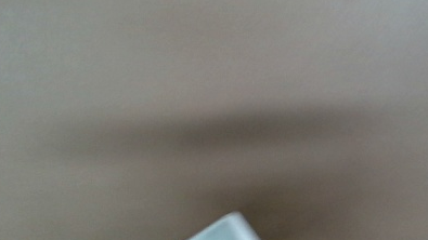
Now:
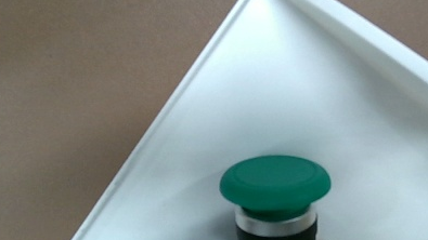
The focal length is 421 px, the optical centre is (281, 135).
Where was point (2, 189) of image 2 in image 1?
[76, 231]
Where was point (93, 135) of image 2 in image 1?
[136, 221]
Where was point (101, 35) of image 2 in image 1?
[159, 170]
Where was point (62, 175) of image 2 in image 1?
[111, 235]
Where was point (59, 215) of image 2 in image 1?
out of view
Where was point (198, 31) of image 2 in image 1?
[212, 187]
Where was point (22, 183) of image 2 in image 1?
[88, 232]
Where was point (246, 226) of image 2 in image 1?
out of view
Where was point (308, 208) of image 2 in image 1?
out of view
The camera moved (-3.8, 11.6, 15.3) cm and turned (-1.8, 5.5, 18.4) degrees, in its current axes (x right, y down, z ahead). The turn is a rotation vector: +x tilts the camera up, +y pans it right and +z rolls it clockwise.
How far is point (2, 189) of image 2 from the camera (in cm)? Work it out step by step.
Same point in image 1: (76, 231)
Lens distortion: small
Without the rotation = (76, 231) rotated by (1.8, -5.5, -18.4) degrees = (68, 290)
Disparity in y = 290 - 189 = 101 px
Pixels from centre = 290 - 135 = 155 px
Depth = (focal length × move down - pixels from centre × move ahead) / disparity = (421 × 11.6 - 155 × 15.3) / 101 = (4883.6 - 2371.5) / 101 = 2512.1 / 101 = 24.9 cm
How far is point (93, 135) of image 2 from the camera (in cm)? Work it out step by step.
Same point in image 1: (136, 221)
Lens distortion: small
Without the rotation = (136, 221) rotated by (1.8, -5.5, -18.4) degrees = (125, 259)
Disparity in y = 259 - 135 = 124 px
Pixels from centre = 259 - 135 = 124 px
Depth = (focal length × move down - pixels from centre × move ahead) / disparity = (421 × 11.6 - 124 × 15.3) / 124 = (4883.6 - 1897.2) / 124 = 2986.4 / 124 = 24.1 cm
